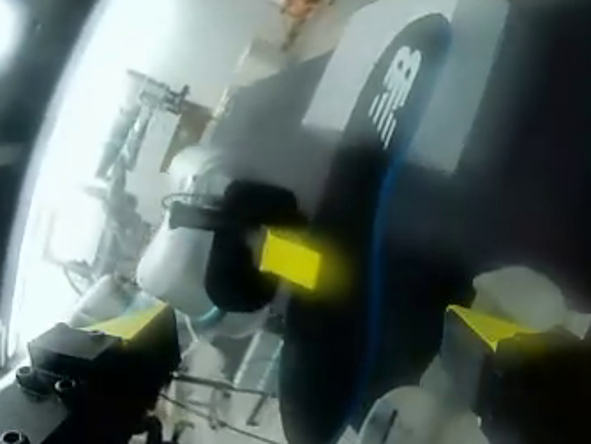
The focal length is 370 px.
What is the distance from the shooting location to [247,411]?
239.8 centimetres

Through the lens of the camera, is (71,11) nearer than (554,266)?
No

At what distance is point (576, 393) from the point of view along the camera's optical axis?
56mm

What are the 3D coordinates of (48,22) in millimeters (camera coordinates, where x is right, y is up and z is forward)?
(-3025, 2263, 3261)

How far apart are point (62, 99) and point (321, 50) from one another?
3.083 m

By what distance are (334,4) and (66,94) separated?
3400mm

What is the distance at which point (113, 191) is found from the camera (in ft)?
4.657

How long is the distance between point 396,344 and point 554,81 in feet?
1.269

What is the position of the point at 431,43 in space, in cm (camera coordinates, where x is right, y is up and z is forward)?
(6.4, 8.3, 15.2)

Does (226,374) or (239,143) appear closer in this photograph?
(239,143)

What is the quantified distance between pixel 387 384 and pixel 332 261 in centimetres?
34.2

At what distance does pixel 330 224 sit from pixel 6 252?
4946 mm

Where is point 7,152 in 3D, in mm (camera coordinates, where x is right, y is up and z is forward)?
(-3263, 660, 3236)

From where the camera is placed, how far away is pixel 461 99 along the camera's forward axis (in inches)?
17.17

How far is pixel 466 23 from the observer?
0.409m

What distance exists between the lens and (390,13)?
554 mm

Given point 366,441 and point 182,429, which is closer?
point 366,441

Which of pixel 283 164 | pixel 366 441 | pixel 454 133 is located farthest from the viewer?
pixel 283 164

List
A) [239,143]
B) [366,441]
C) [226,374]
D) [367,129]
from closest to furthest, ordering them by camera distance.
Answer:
[367,129]
[366,441]
[239,143]
[226,374]

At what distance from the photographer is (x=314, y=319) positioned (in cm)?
19.4

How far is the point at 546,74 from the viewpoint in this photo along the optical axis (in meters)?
0.349

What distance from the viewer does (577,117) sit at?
0.301 meters

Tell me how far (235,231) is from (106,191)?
1.323 metres
